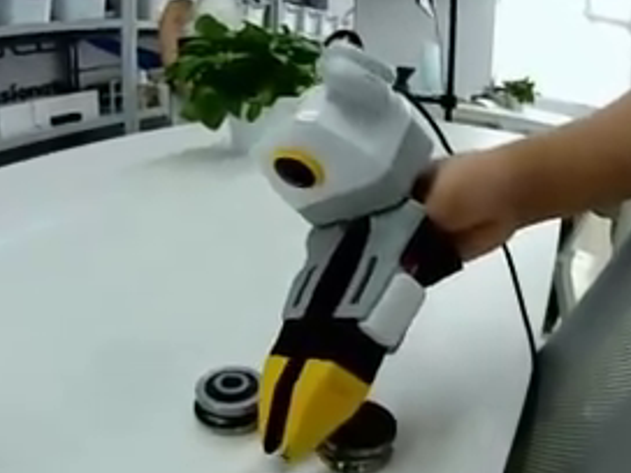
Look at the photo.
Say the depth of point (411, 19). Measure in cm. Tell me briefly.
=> I'd say 530.5 centimeters.
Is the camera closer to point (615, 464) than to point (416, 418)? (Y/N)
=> Y
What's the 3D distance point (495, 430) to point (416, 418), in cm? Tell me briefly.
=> About 4.9 centimeters.
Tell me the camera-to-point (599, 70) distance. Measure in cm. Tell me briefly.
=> 454.4 centimeters from the camera.
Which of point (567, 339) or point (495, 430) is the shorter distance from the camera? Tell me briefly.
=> Point (495, 430) is closer.
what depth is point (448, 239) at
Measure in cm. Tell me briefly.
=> It's roughly 26.0 centimeters from the lens.
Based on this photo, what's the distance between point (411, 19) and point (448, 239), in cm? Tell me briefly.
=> Looks like 575.7 centimeters.
